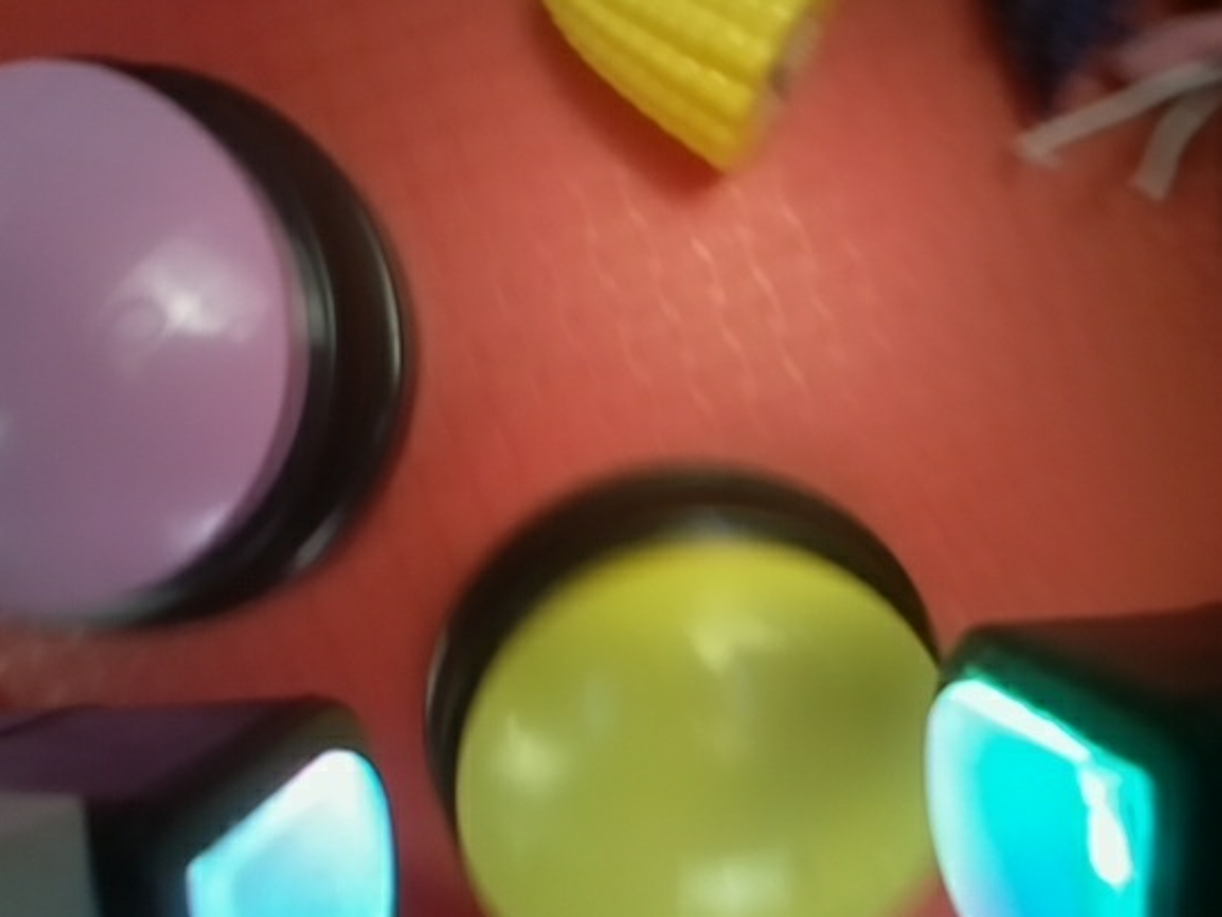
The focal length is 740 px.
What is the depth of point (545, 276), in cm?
11.9
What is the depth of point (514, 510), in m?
0.12
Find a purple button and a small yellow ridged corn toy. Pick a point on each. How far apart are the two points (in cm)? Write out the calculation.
Purple button: at (144, 292), depth: about 8.2 cm
Small yellow ridged corn toy: at (696, 19), depth: about 9.3 cm
Offset in the image plane: about 7.5 cm
Depth offset = 9.3 - 8.2 = 1.1 cm
Total distance = sqrt(offset in the image plane^2 + depth offset^2) = sqrt(7.5^2 + 1.1^2) = 7.6 cm
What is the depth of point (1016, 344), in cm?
13.0
